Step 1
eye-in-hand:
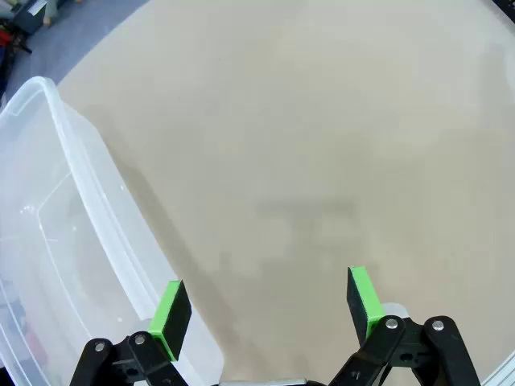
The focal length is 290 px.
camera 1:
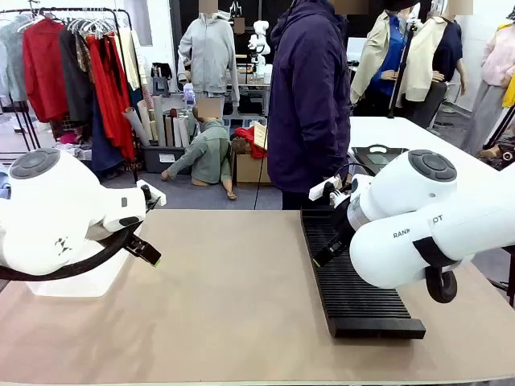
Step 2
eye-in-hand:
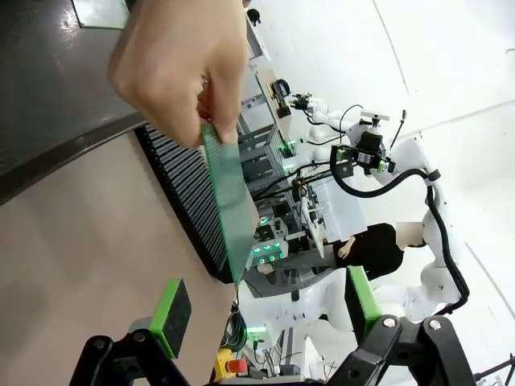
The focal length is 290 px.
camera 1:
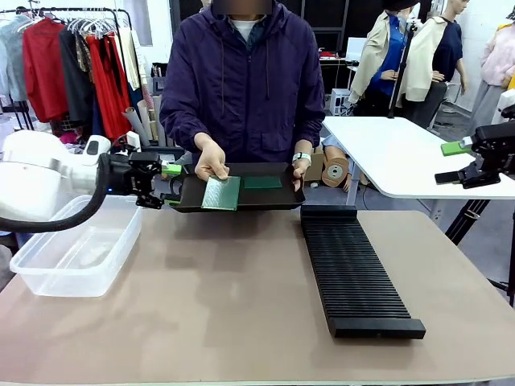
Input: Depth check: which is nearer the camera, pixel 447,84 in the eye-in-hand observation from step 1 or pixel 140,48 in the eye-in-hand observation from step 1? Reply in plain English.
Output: Pretty sure it's pixel 447,84 in the eye-in-hand observation from step 1.
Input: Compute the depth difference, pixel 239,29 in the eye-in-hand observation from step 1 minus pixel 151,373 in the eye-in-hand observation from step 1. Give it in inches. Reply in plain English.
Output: Pixel 239,29 in the eye-in-hand observation from step 1 is farther by 7.9 inches.
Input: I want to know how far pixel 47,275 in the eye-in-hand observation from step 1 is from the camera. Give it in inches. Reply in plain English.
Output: 11.2 inches, roughly.
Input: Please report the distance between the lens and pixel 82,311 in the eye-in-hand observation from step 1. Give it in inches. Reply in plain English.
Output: 10.7 inches from the camera.
